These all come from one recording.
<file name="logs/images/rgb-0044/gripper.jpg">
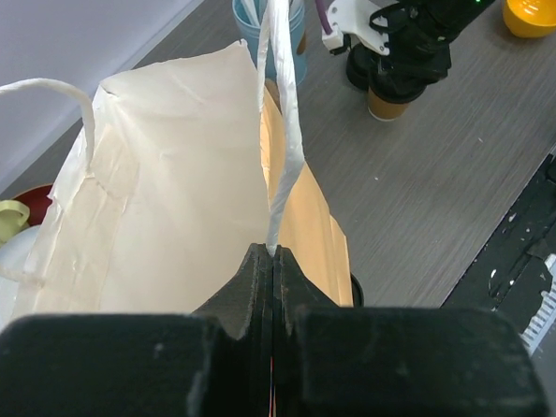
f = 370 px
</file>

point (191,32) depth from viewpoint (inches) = 29.1
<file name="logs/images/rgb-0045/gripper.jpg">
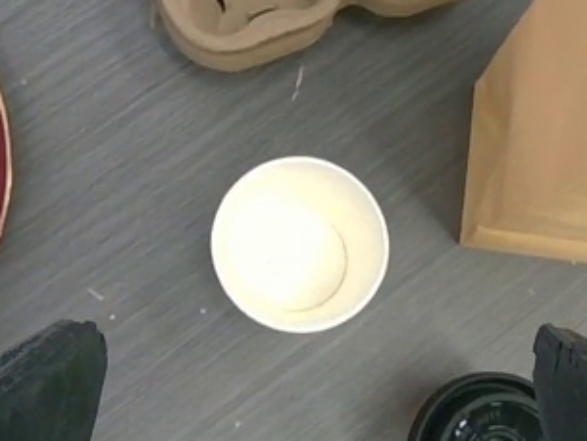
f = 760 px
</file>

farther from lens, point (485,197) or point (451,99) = point (451,99)
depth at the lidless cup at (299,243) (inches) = 18.2
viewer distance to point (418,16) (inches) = 19.9
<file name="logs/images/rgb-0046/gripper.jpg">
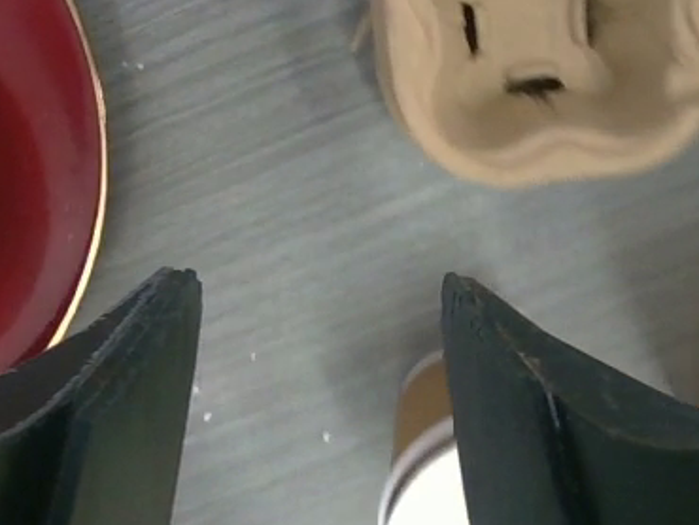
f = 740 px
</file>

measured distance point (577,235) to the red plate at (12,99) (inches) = 9.8
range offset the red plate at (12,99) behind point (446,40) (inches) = 1.8
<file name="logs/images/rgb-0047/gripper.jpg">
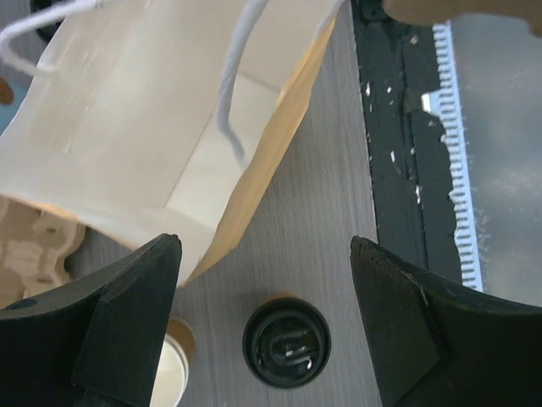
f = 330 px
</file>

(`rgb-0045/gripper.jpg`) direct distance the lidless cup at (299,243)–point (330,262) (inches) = 0.9
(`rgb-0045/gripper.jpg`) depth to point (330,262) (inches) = 18.1
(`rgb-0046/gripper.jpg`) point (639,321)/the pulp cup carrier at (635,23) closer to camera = pulp cup carrier at (635,23)
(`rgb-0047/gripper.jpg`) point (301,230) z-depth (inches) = 17.0
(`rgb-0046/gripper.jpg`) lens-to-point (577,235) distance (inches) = 12.9
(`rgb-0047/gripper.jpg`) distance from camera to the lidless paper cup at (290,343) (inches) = 12.6
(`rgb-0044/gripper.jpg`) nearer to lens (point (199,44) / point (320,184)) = point (320,184)
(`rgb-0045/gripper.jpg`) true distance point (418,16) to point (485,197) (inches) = 5.8
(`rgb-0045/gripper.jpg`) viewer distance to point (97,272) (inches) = 18.8
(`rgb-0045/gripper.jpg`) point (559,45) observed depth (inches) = 13.1
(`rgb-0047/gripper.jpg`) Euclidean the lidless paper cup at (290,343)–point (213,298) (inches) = 5.6
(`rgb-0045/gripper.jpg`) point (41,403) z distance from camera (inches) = 4.6
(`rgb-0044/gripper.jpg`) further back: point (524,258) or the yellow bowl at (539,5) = yellow bowl at (539,5)
